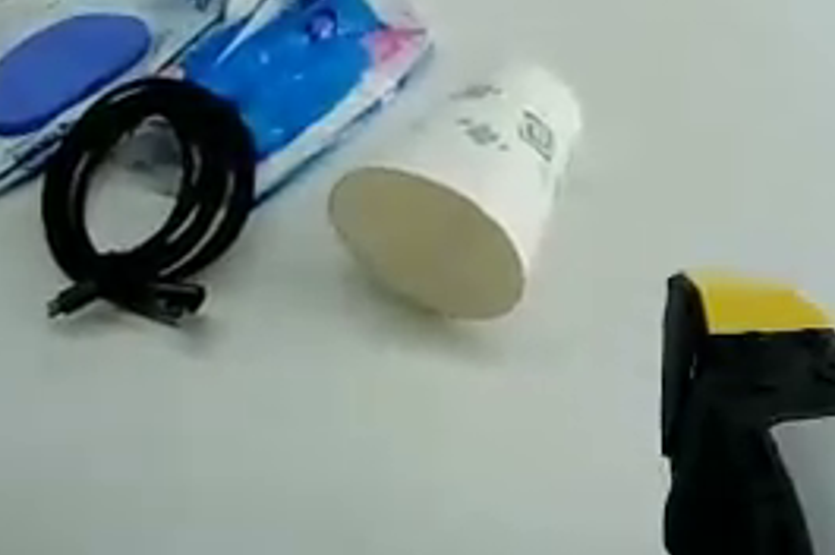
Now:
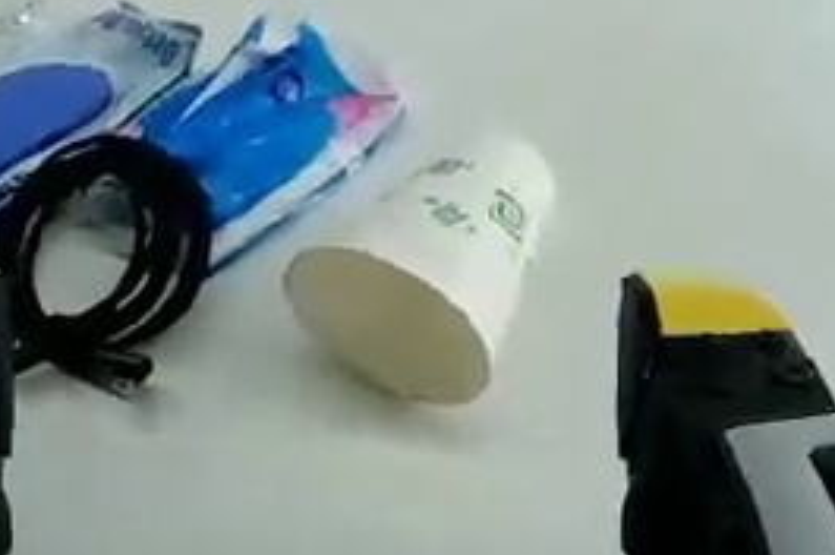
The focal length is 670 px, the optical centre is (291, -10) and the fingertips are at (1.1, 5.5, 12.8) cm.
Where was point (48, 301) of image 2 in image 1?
[100, 240]
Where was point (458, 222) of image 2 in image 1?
[491, 141]
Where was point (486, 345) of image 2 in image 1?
[521, 258]
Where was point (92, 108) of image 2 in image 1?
[132, 55]
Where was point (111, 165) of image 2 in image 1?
[158, 106]
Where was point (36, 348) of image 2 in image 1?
[90, 285]
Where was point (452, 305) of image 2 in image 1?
[488, 221]
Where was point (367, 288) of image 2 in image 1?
[406, 211]
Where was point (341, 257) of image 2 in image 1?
[383, 178]
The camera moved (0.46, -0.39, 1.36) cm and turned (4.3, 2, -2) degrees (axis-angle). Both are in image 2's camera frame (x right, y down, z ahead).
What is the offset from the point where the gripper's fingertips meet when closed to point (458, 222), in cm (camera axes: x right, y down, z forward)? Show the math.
In image 1: (491, 141)
Lens distortion: too large to triangulate
Depth ≈ 18.5 cm
Right of the camera ≈ 4.9 cm
Down from the camera ≈ 6.8 cm
From the fingertips = (right, down, depth) - fingertips = (4.9, 6.8, 18.5) - (1.1, 5.5, 12.8) = (3.8, 1.3, 5.7) cm
Would the fingertips close on that exact spot? no
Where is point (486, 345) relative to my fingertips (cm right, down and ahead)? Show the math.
In image 1: (521, 258)
Lens distortion: too large to triangulate
Depth ≈ 16.3 cm
Right of the camera ≈ 5.5 cm
Down from the camera ≈ 9.9 cm
From the fingertips = (right, down, depth) - fingertips = (5.5, 9.9, 16.3) - (1.1, 5.5, 12.8) = (4.4, 4.4, 3.5) cm
Would the fingertips close on that exact spot? no
